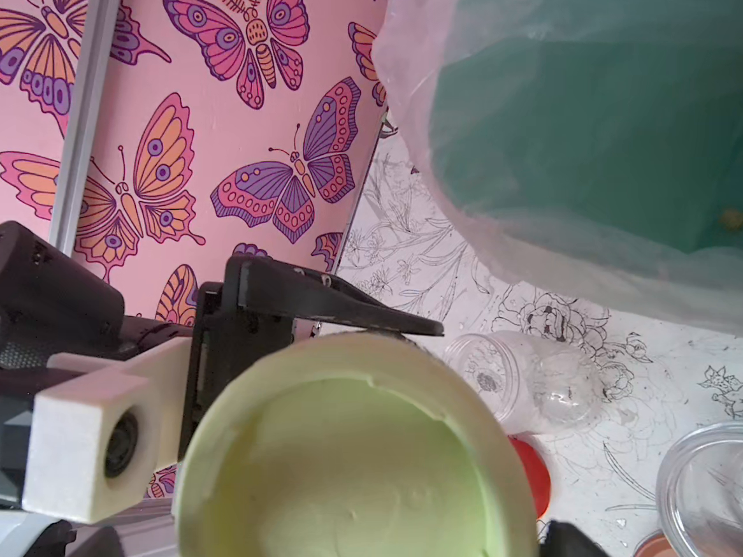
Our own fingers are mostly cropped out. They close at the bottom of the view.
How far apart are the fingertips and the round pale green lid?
The Euclidean distance from the gripper fingertips to the round pale green lid is 0.7 cm.
